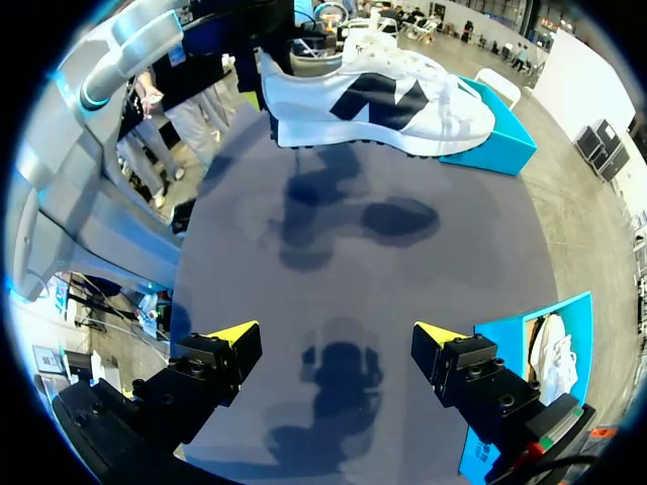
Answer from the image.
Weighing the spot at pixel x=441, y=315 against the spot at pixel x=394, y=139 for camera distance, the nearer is the spot at pixel x=394, y=139.
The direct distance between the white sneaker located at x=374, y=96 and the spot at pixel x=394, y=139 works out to 55 mm.
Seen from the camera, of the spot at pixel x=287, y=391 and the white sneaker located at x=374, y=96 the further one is the spot at pixel x=287, y=391.
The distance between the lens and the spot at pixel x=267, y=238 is 418 mm.
